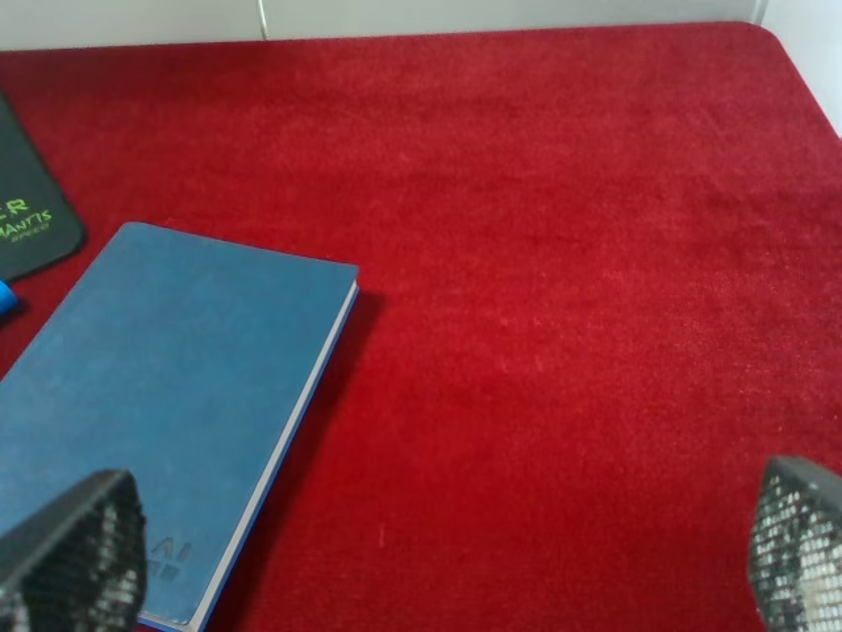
Tell me the sideways offset of the notebook at (174, 369) relative to the end effector.
Answer: left: 12.5 cm
After going 12 cm forward, am I still short of the notebook at (174, 369)? (Y/N)
Answer: Y
